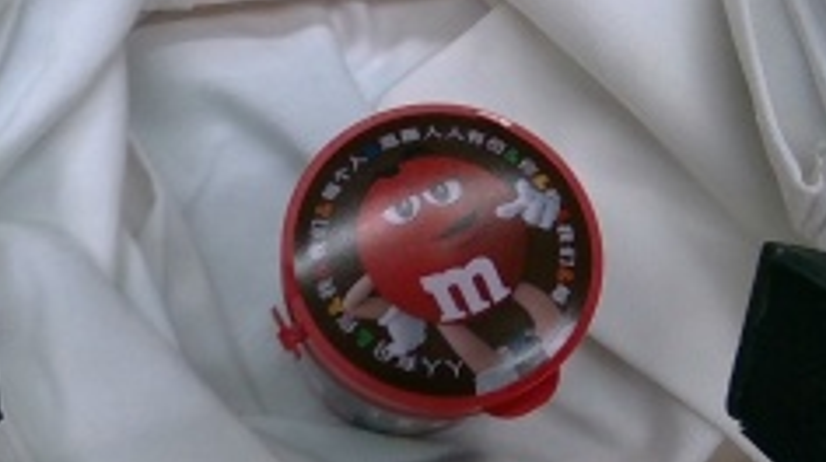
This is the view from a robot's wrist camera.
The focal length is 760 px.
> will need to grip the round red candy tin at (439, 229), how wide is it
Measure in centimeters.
6.2
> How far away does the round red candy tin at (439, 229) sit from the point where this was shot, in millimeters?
151
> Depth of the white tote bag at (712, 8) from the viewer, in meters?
0.212
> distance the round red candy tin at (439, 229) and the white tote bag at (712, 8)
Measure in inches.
4.9
